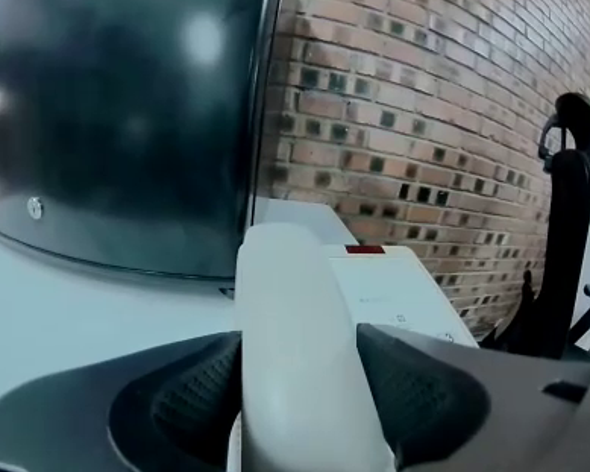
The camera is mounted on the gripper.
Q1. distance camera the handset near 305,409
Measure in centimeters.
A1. 7.3 centimetres

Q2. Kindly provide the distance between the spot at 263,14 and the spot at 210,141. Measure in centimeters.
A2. 9.5 centimetres

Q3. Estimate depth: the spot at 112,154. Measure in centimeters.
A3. 14.0 centimetres

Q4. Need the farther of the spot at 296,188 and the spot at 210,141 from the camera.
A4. the spot at 296,188

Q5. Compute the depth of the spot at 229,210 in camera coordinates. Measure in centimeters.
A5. 16.8 centimetres

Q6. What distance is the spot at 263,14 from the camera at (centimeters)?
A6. 11.1 centimetres

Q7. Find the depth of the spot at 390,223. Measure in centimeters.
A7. 63.1 centimetres

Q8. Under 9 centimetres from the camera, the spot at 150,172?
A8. no

